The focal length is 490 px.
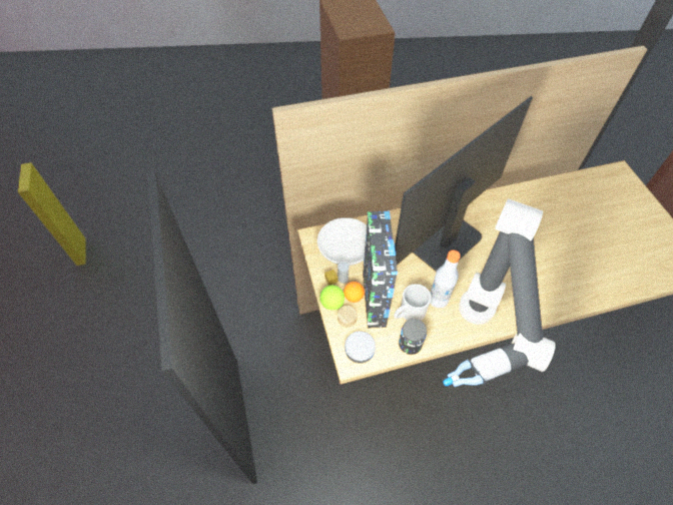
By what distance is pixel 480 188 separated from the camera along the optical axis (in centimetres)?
149.3

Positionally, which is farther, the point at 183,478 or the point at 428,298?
the point at 183,478

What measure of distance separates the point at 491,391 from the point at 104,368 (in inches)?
70.09

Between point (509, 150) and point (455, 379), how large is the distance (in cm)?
71.4

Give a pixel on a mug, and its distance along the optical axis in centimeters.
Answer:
[416,300], 144.1 centimeters

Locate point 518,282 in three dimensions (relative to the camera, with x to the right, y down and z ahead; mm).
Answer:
(435, 70, 1158)

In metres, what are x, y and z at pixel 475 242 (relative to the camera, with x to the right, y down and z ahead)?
(0.444, -0.030, 1.551)

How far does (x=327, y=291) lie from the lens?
138.9 centimetres

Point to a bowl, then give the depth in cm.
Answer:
(343,240), 156.3 cm

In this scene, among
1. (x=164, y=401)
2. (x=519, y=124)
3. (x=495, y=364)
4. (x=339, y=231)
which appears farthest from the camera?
(x=164, y=401)

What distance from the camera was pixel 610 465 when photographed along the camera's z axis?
80.04 inches

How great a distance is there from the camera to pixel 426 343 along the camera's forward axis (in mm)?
1368

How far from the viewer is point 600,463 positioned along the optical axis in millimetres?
2038

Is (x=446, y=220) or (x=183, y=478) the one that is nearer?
(x=446, y=220)

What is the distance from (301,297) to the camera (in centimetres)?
230.3

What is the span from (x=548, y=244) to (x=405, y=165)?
552 millimetres

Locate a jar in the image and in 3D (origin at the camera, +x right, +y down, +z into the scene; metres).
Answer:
(412, 337), at (0.199, 0.221, 1.272)

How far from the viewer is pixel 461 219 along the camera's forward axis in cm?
146.0

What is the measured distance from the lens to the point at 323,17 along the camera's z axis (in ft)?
7.429

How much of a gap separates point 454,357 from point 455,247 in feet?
3.082

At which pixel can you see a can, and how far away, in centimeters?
[360, 347], 132.4 centimeters
